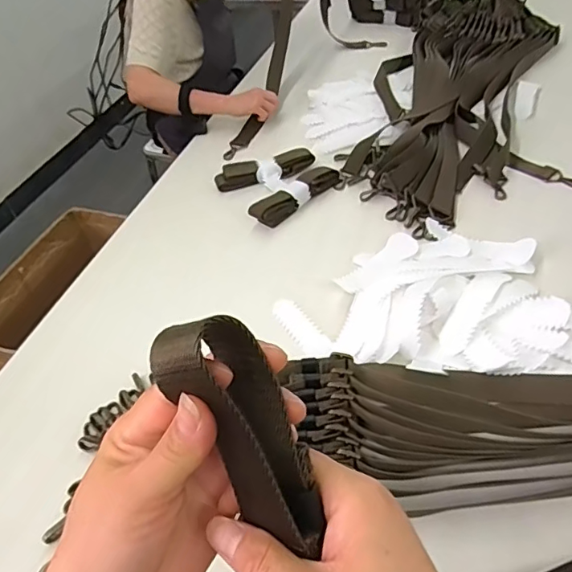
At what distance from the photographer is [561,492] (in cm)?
55.4

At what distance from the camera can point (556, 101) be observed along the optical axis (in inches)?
45.39

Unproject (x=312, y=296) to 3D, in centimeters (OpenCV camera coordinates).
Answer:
(4.0, 1.7, 79.5)

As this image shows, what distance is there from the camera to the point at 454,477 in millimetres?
570

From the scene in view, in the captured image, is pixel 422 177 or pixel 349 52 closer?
pixel 422 177

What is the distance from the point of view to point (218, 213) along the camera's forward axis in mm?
947

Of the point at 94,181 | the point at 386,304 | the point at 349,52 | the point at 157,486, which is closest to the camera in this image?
the point at 157,486

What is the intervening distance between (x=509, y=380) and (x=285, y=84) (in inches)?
37.22

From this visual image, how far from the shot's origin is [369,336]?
715 millimetres

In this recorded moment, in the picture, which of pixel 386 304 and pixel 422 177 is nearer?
pixel 386 304

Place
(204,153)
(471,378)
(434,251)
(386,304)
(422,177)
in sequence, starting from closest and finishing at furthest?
(471,378) → (386,304) → (434,251) → (422,177) → (204,153)

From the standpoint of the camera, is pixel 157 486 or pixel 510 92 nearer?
pixel 157 486

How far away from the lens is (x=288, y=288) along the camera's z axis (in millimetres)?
812

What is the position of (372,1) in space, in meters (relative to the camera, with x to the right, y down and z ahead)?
(0.255, -0.840, 1.526)

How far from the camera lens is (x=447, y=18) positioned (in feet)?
4.587

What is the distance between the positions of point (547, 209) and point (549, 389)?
381 millimetres

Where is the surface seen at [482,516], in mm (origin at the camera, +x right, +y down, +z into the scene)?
(206, 242, 541)

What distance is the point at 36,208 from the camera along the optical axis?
2.482 metres

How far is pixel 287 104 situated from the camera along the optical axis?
1.238m

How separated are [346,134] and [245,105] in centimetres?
23.7

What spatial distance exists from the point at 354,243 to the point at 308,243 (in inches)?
3.06

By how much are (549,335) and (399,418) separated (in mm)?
237

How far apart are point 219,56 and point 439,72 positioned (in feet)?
1.971
